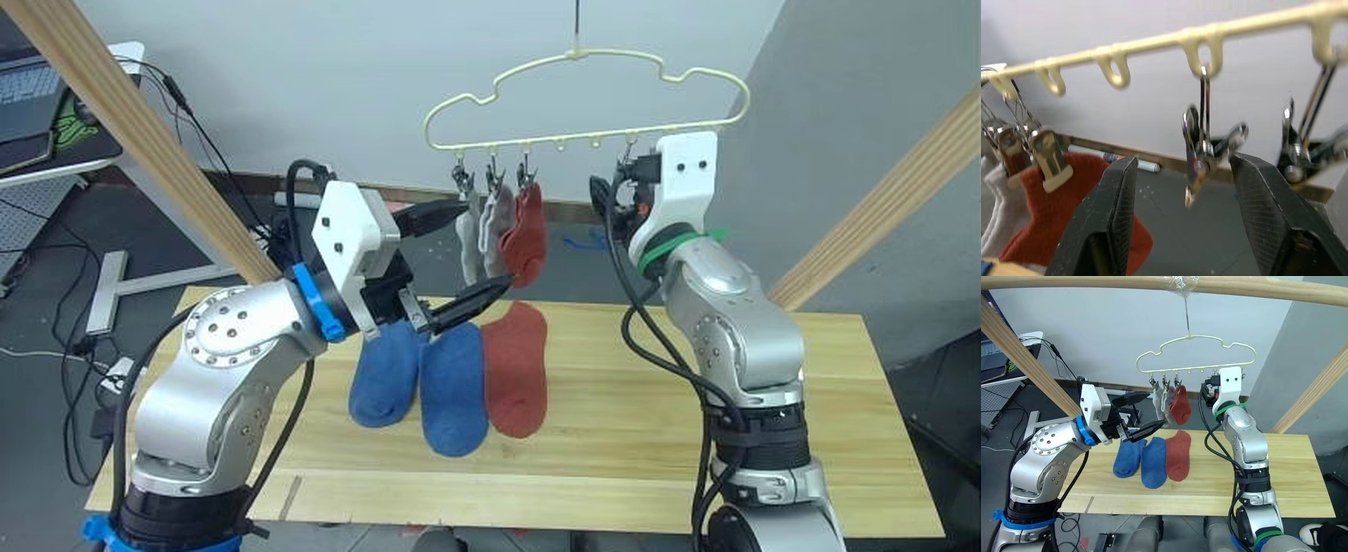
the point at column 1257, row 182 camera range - 7.7 cm
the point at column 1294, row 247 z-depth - 6.0 cm
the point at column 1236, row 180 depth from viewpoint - 10.1 cm
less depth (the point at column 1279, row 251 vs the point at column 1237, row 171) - the point at column 1279, row 251
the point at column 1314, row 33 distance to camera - 11.0 cm
